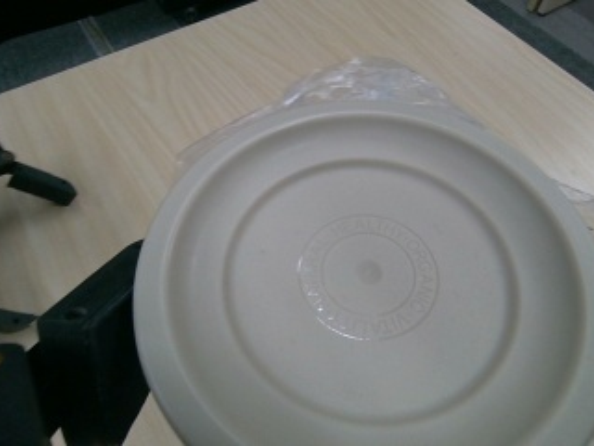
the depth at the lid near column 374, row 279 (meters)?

0.070

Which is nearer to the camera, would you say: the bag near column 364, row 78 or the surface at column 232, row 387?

surface at column 232, row 387

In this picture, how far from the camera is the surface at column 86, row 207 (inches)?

12.6

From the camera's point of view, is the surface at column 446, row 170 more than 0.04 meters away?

Yep

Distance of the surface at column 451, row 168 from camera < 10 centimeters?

Yep

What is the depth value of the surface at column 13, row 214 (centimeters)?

31.8

